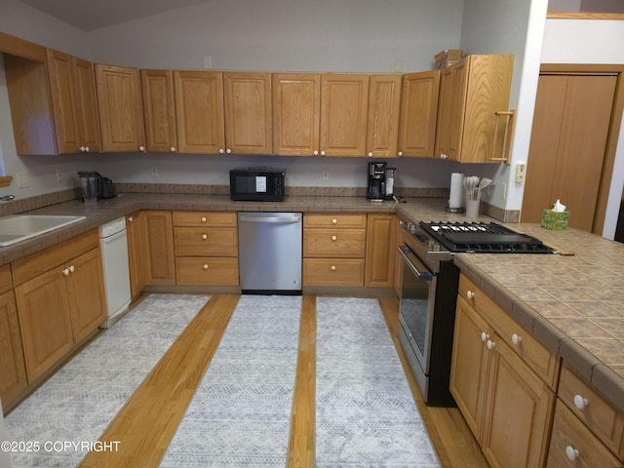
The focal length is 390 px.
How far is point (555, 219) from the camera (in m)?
2.586
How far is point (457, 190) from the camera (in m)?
3.270
